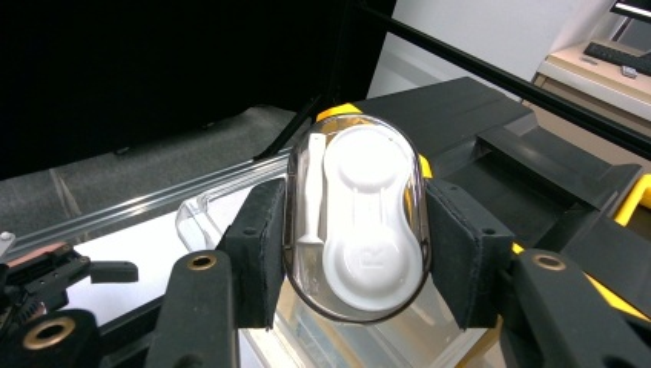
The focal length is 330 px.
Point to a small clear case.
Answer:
(356,220)

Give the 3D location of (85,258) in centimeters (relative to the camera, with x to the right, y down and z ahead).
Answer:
(-23.3, 7.3, 32.1)

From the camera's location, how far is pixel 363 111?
187mm

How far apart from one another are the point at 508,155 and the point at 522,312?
0.437 ft

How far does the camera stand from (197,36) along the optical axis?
1.29 m

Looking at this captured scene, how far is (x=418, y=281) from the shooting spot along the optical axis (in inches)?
3.60

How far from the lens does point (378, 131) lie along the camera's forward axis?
4.57 inches

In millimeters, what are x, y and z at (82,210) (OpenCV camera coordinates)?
(-901, 101, 1230)

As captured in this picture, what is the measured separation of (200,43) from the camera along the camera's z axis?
132.1 centimetres

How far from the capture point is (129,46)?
1.16 metres

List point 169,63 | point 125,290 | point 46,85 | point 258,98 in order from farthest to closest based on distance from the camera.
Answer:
1. point 258,98
2. point 169,63
3. point 46,85
4. point 125,290

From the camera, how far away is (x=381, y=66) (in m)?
1.62

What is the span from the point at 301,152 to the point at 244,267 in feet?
0.17

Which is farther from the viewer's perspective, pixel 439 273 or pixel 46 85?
pixel 46 85

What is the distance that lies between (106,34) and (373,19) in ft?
2.96

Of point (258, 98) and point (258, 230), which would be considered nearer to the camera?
point (258, 230)

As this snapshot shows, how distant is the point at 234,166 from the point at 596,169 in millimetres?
1470

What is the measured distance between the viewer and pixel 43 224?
1.16 meters
